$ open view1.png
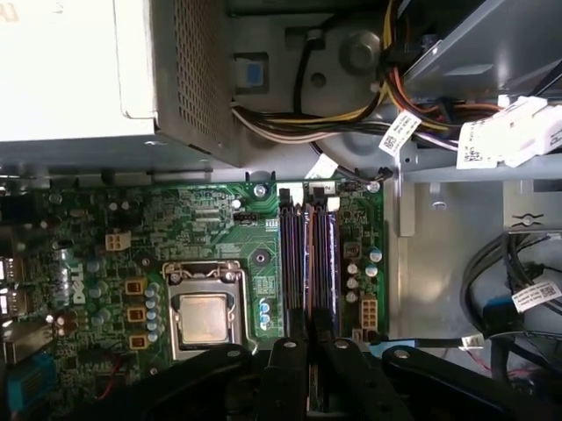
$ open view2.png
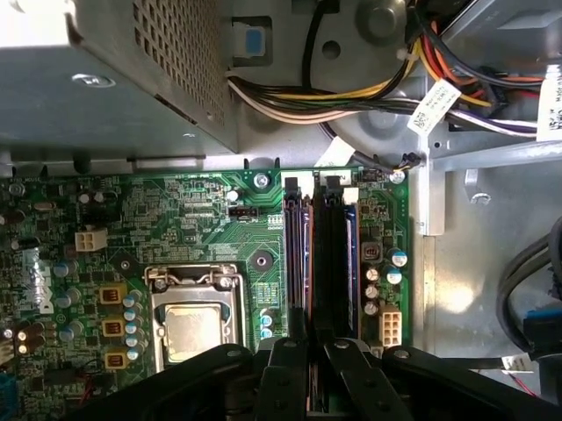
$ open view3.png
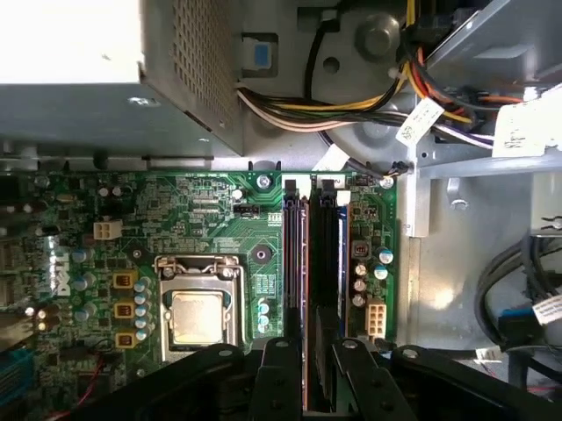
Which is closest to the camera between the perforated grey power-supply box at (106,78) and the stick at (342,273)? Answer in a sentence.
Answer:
Of the perforated grey power-supply box at (106,78) and the stick at (342,273), the shallower in depth is the perforated grey power-supply box.
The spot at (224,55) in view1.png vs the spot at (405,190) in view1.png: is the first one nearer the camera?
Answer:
Yes.
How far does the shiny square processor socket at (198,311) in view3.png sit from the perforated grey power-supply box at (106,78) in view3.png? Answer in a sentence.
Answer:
Between the perforated grey power-supply box at (106,78) in view3.png and the shiny square processor socket at (198,311) in view3.png, the distance is 167 millimeters.
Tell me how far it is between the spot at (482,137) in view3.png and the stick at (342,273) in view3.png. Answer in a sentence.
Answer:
The actual distance between the spot at (482,137) in view3.png and the stick at (342,273) in view3.png is close to 107 millimeters.
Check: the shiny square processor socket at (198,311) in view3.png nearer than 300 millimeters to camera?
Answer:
Yes.
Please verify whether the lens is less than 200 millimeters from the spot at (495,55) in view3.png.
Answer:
Yes.
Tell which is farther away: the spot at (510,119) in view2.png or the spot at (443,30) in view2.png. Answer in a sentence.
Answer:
Of the spot at (510,119) in view2.png and the spot at (443,30) in view2.png, the one with the larger depth is the spot at (510,119) in view2.png.
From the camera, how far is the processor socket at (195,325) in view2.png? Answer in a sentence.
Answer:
The processor socket at (195,325) in view2.png is at a depth of 187 millimeters.
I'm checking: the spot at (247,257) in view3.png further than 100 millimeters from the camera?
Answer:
Yes.
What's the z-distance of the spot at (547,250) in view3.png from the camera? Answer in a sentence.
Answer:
In camera coordinates, the spot at (547,250) in view3.png has a depth of 224 millimeters.
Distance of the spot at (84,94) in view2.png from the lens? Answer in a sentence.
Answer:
The distance from the camera to the spot at (84,94) in view2.png is 64 millimeters.
